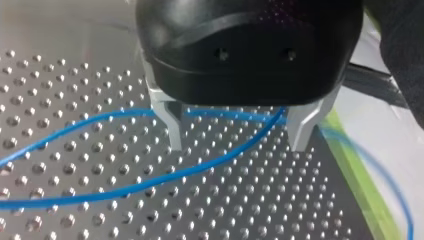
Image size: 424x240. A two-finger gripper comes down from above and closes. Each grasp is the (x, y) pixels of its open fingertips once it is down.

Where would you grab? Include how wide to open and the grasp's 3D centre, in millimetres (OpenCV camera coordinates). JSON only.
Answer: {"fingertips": [[228, 140], [247, 163]], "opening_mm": 30, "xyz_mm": [23, 23, 316]}

